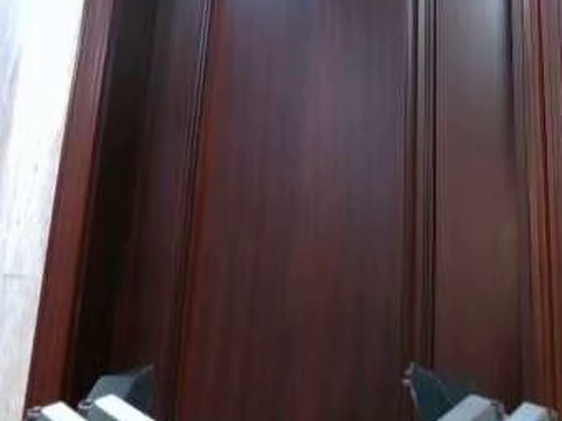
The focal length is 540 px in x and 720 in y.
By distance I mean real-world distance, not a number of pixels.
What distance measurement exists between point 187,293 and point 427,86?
1.536 ft

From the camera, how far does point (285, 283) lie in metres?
0.863

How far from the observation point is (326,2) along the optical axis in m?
0.945

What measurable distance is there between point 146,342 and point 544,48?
69.7 centimetres

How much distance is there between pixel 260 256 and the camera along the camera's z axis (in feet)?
2.913

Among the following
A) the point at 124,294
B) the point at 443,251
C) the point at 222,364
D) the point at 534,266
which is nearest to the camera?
the point at 534,266

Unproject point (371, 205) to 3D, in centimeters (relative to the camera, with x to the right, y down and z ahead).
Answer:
(13.8, -0.7, 83.7)

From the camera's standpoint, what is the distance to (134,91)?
101.7 cm

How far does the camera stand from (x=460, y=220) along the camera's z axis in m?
0.782

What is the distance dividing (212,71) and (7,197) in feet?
1.409

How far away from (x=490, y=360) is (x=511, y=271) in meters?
0.095

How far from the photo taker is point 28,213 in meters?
0.969

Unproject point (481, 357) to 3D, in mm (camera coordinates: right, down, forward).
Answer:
(268, 147, 735)

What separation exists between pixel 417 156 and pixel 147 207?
1.597 ft

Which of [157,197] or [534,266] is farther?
[157,197]

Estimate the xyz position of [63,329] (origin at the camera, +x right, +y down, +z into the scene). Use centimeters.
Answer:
(-35.6, 14.5, 86.4)

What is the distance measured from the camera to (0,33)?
110.6 centimetres

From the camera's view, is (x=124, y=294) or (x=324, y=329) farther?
(x=124, y=294)

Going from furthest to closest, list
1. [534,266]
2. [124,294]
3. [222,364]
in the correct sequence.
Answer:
[124,294], [222,364], [534,266]

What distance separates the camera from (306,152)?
2.946ft

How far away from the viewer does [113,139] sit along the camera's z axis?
0.963 m

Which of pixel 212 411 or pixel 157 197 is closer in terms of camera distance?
pixel 212 411

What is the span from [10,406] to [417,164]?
728 millimetres
